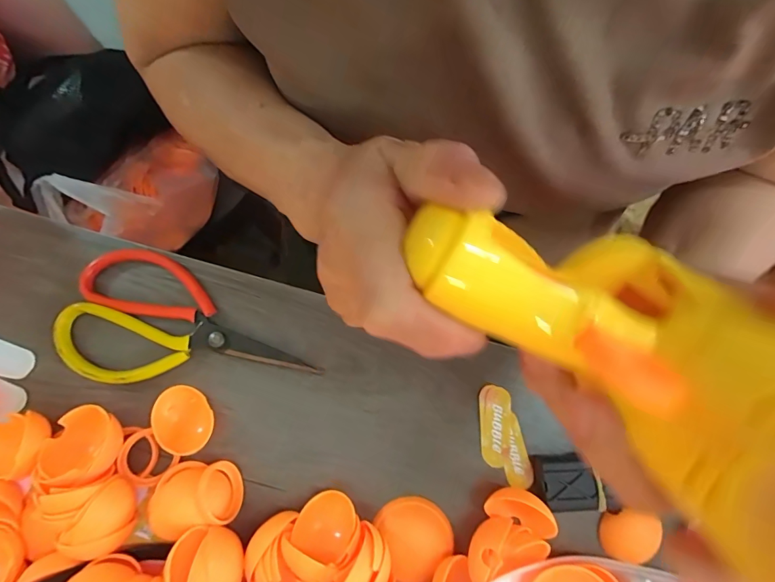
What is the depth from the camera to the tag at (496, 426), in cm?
26.6
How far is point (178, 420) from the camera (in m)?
0.247
